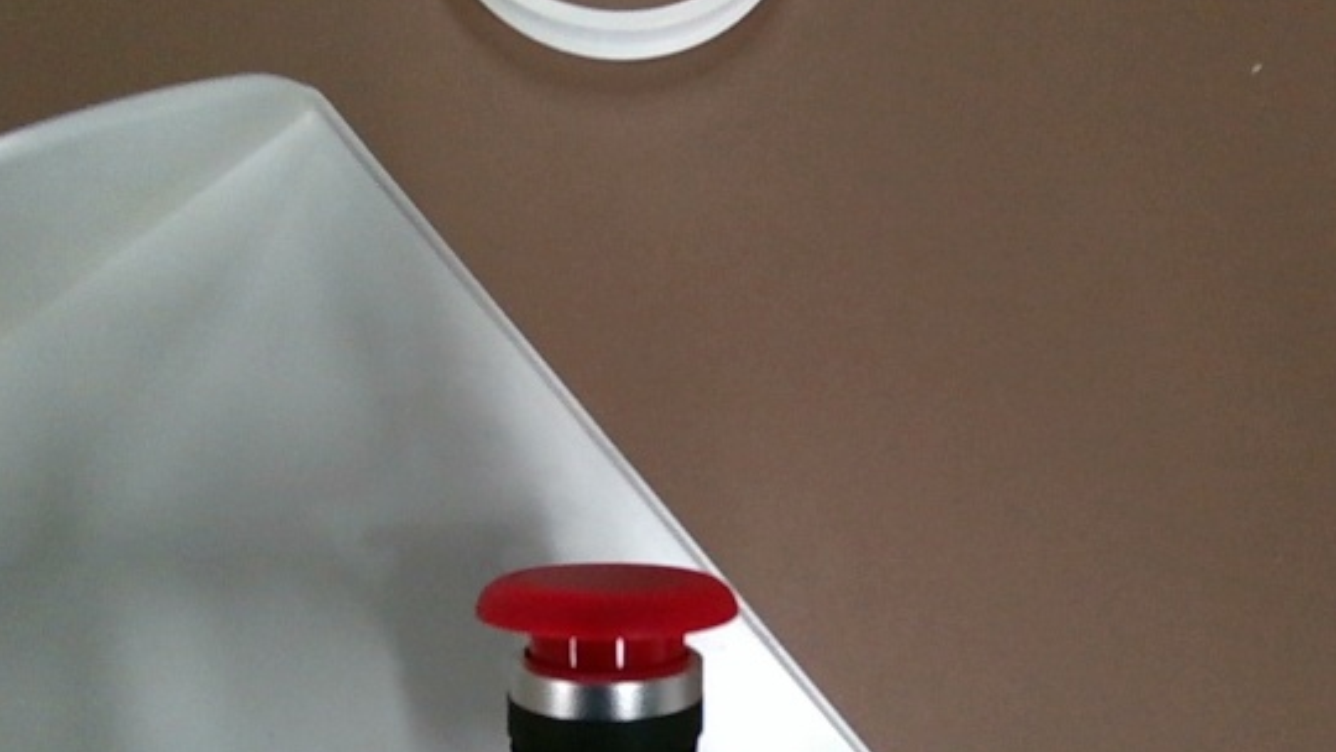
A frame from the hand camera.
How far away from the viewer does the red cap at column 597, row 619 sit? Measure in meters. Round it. about 0.13 meters
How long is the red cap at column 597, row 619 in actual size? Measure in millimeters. about 34 millimeters
